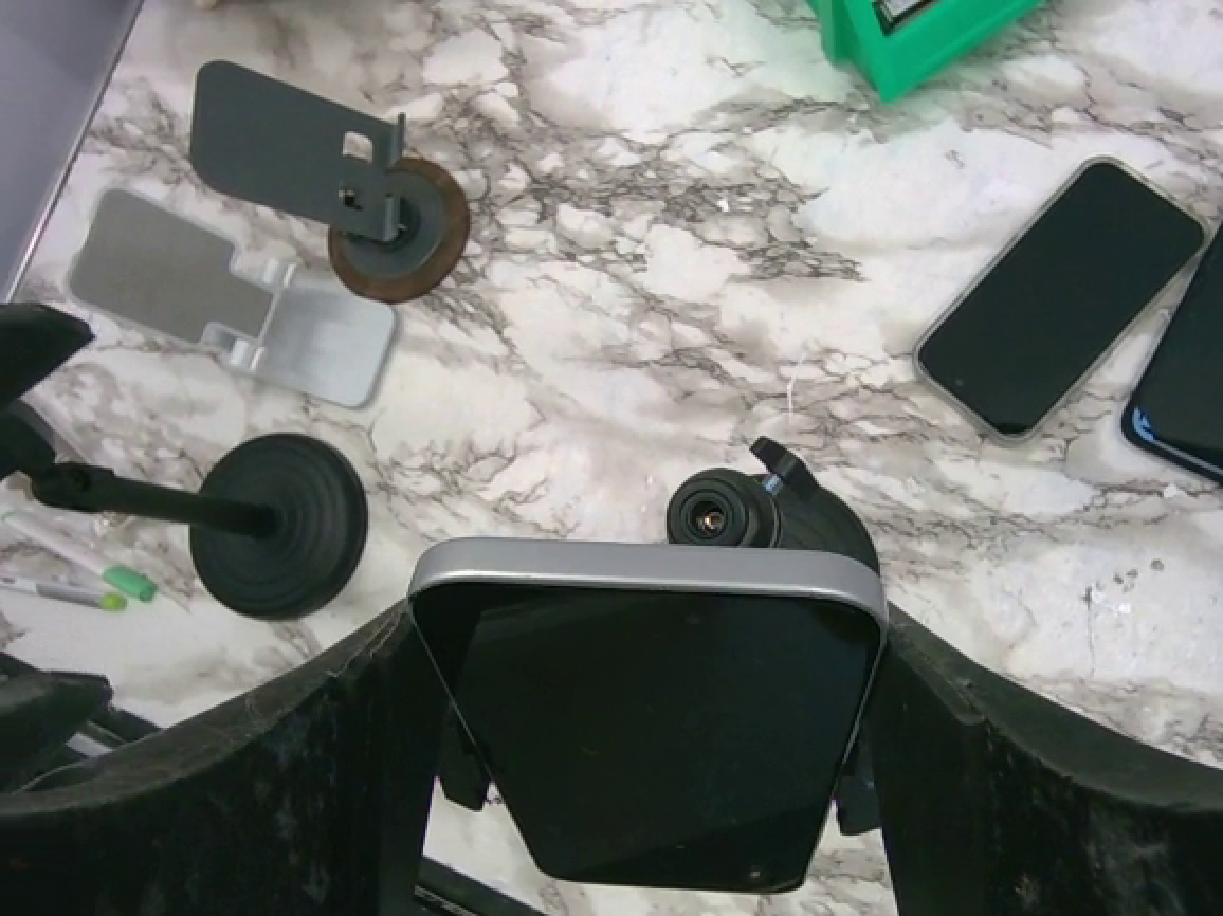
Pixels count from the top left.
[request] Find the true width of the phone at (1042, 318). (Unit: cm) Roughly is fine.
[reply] 7 cm
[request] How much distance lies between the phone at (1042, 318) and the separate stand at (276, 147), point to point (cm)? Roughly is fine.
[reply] 40 cm
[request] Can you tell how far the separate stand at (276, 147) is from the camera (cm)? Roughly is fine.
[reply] 41 cm
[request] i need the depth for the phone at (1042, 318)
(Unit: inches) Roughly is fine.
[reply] 16 in
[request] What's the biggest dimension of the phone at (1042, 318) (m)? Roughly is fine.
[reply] 0.15 m
